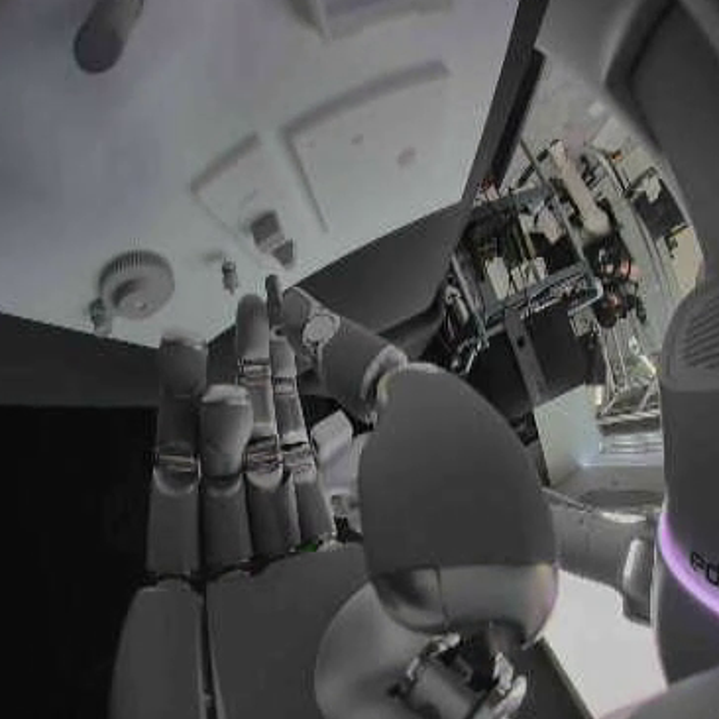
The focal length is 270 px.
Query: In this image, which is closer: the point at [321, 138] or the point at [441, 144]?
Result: the point at [321, 138]
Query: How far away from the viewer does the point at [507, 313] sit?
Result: 1091 mm
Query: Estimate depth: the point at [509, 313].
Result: 1090 mm
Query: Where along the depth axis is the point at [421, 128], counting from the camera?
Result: 173 mm
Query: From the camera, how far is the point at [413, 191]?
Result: 241 mm
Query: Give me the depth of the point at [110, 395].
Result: 287 mm
